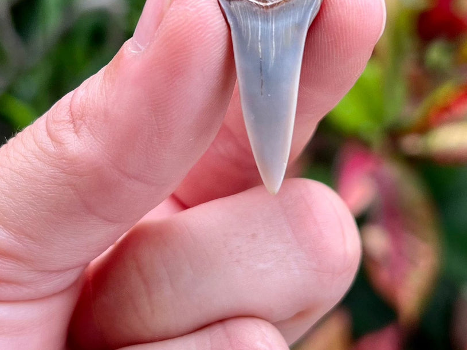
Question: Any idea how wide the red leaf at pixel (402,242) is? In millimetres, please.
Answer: 22

